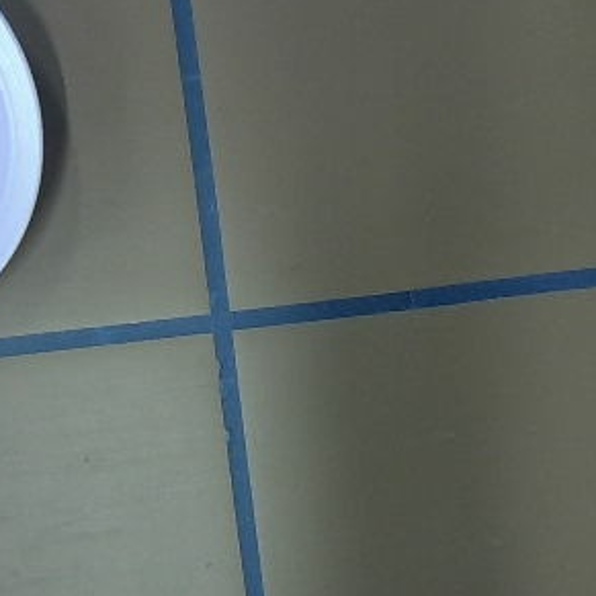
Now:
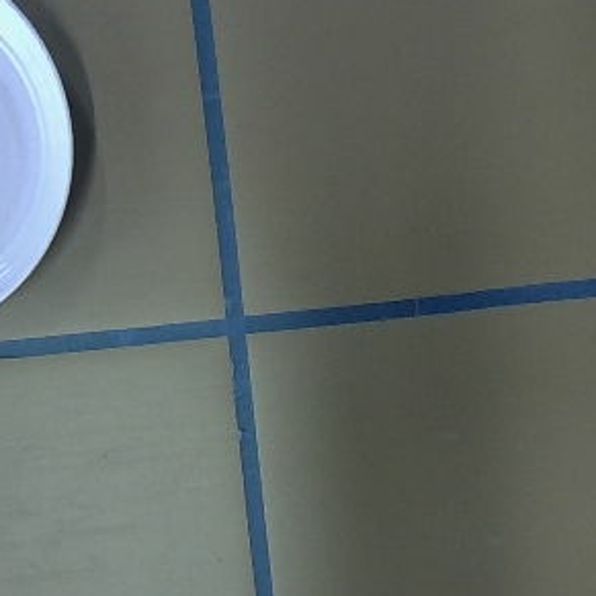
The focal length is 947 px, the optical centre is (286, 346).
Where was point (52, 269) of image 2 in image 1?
[25, 264]
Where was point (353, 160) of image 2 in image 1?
[343, 144]
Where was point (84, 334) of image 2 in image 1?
[62, 333]
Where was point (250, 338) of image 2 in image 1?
[237, 335]
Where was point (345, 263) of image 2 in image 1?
[335, 254]
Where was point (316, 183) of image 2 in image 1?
[304, 169]
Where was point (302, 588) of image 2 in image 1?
[294, 593]
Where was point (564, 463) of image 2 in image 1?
[568, 461]
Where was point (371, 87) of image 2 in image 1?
[362, 65]
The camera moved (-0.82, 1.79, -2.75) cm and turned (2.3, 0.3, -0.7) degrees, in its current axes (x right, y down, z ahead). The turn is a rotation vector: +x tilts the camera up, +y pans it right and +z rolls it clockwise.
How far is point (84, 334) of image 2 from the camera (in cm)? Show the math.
Same point in image 1: (62, 333)
Lens distortion: small
Without the rotation = (62, 333) rotated by (-2.3, -0.3, 0.7) degrees = (57, 368)
Shift in y = 368 - 334 = 34 px
Pixels from centre = 368 - 346 = 22 px
Depth = (focal length * move down - pixels from centre * move ahead) / shift = (947 * 1.79 - 22 * (-2.75)) / 34 = (1695.13 - (-60.5)) / 34 = 1755.63 / 34 = 51.6 cm
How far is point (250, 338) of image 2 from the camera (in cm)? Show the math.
Same point in image 1: (237, 335)
Lens distortion: small
Without the rotation = (237, 335) rotated by (-2.3, -0.3, 0.7) degrees = (232, 372)
Shift in y = 372 - 338 = 34 px
Pixels from centre = 372 - 346 = 26 px
Depth = (focal length * move down - pixels from centre * move ahead) / shift = (947 * 1.79 - 26 * (-2.75)) / 34 = (1695.13 - (-71.5)) / 34 = 1766.63 / 34 = 52.0 cm
